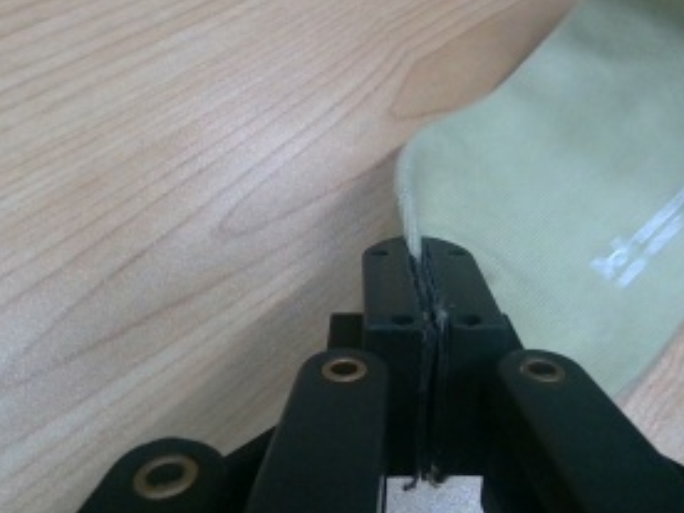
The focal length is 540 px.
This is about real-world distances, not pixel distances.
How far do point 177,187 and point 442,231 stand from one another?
61mm

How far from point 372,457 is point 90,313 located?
2.92 inches

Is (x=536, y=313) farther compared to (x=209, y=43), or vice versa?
(x=209, y=43)

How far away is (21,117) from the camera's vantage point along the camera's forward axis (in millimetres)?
124

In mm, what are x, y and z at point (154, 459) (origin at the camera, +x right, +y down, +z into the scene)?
(-21, 23, 61)

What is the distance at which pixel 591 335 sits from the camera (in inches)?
4.50

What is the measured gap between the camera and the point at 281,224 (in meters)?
0.126

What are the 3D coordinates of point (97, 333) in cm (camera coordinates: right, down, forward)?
(-4.8, 1.5, 10.6)

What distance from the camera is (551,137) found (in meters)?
0.148

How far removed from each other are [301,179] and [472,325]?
0.226ft

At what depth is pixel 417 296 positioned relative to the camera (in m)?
0.087

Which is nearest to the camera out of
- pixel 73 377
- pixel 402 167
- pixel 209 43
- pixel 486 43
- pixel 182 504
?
pixel 182 504

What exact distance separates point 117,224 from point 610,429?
0.101 m

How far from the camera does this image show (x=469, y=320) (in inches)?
3.13

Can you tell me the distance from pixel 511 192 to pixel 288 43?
0.245 ft

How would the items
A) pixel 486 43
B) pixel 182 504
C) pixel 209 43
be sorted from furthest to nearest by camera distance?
1. pixel 486 43
2. pixel 209 43
3. pixel 182 504

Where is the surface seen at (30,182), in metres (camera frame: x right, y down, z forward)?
(-0.067, -0.016, 0.118)

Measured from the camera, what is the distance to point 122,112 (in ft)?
0.428

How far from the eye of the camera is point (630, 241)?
13.3 cm

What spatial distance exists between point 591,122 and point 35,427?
0.156 metres

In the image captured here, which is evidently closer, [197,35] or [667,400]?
[667,400]

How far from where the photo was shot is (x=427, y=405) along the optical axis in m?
0.080

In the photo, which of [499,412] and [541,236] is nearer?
[499,412]
